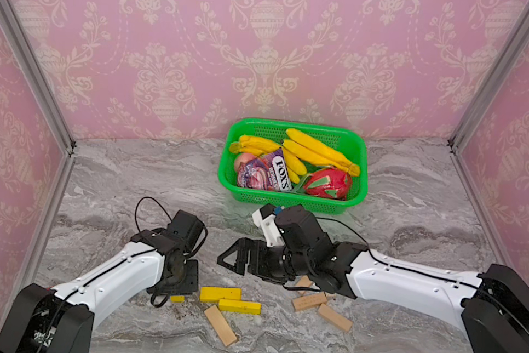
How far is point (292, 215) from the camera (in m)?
0.686
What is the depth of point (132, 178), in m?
1.146
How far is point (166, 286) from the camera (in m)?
0.772
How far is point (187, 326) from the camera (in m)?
0.884
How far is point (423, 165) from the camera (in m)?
1.175
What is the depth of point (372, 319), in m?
0.891
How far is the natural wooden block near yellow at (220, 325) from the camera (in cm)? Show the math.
Physical size ~ 9.0 cm
Edge pixels: (208, 307), (232, 343)
Size in the image = sqrt((232 - 208)**2 + (343 - 307)**2) = 43 px
Focal length ~ 410 px
Distance from the camera = focal length * physical size / size in the image = 410 * 9.0 / 43 = 85.8 cm
